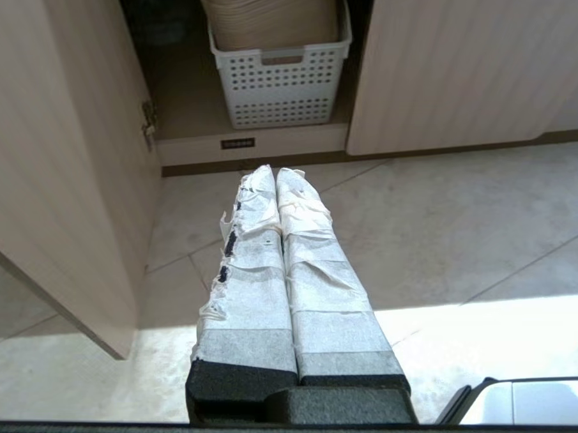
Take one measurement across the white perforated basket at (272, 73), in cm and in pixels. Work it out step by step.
Physical size ≈ 23.3 cm
Opposite edges: (222, 84), (345, 58)
Size in the image = √((345 − 222)² + (84 − 58)²) = 126 px
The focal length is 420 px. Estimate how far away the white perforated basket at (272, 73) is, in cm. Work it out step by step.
Distance from the camera = focal length × physical size ÷ size in the image = 420 × 23.3 ÷ 126 = 77.7 cm
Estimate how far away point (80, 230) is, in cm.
52.6
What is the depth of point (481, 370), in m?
0.661
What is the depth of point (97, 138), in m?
0.577
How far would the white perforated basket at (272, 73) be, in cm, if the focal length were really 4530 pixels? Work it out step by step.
Distance from the camera = focal length × physical size ÷ size in the image = 4530 × 23.3 ÷ 126 = 837.7 cm
